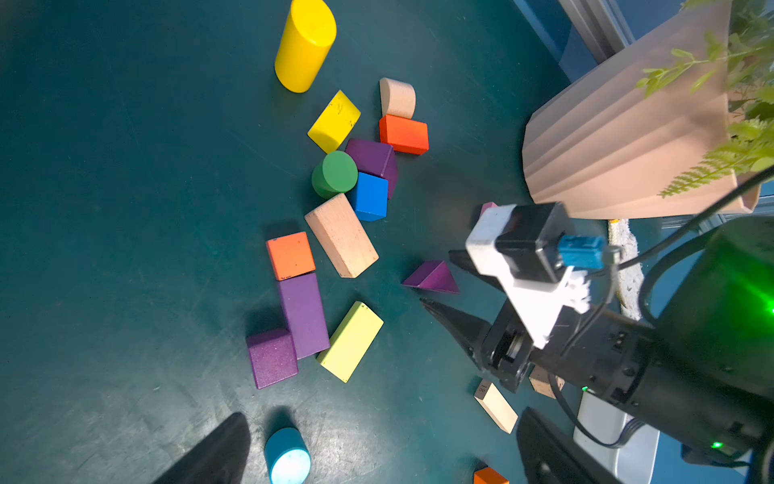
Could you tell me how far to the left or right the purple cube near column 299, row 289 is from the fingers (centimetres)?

Estimate: 6.4 cm to the left.

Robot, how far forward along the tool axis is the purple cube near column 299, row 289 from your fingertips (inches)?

Estimated 4.7 in.

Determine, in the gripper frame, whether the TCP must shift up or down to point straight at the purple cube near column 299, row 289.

The gripper should go down.

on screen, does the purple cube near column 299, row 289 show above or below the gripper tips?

In the photo, the purple cube near column 299, row 289 is above the gripper tips.

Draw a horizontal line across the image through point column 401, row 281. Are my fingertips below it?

Yes.

